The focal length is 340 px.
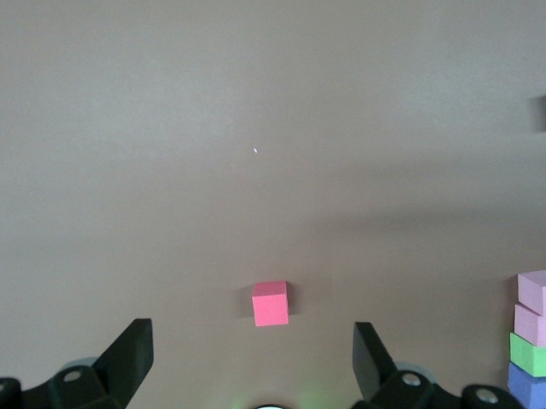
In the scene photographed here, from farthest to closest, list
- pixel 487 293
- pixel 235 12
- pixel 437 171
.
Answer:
1. pixel 487 293
2. pixel 437 171
3. pixel 235 12

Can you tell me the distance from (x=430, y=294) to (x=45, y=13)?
0.849 metres

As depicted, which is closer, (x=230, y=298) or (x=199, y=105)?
(x=199, y=105)

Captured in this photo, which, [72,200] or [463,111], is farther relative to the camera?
[72,200]

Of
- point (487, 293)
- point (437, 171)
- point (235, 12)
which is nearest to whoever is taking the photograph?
point (235, 12)

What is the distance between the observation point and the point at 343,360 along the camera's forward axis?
691 millimetres

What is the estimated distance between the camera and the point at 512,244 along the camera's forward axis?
2.098 ft

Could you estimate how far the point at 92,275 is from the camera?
66.2cm

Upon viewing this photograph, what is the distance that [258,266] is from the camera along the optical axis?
65.3 cm

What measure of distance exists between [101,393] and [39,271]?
2.300 ft

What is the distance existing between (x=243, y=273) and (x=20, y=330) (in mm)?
474

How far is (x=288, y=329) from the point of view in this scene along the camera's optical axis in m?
0.679

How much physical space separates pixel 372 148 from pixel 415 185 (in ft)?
0.344

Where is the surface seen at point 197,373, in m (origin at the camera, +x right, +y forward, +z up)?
(-0.157, 0.702, -0.353)

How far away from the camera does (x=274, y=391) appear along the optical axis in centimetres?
70.9

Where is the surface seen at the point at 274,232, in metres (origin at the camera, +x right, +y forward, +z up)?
(0.002, 0.639, -0.053)

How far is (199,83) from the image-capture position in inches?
23.14

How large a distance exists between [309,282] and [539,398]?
48.9 cm

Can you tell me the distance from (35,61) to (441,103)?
701mm

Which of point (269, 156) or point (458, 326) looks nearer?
point (269, 156)

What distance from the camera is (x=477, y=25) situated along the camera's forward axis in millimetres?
565

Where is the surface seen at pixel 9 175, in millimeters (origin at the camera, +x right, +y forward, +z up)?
(-484, 624, 53)

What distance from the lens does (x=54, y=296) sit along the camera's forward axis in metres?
0.672
